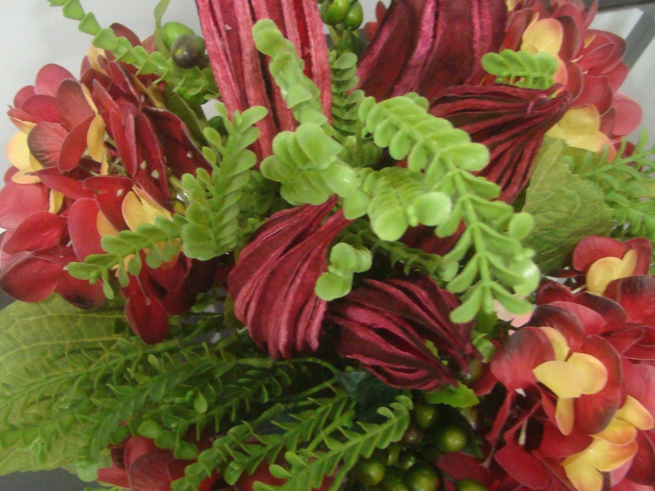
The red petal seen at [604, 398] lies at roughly 37.0 cm from the camera.
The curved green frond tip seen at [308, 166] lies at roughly 30.6 cm from the camera.
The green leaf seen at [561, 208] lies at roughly 40.3 cm from the camera.
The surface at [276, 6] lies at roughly 36.8 cm from the camera.
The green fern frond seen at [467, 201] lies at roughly 27.2 cm from the camera.
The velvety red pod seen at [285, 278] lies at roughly 35.5 cm from the camera.
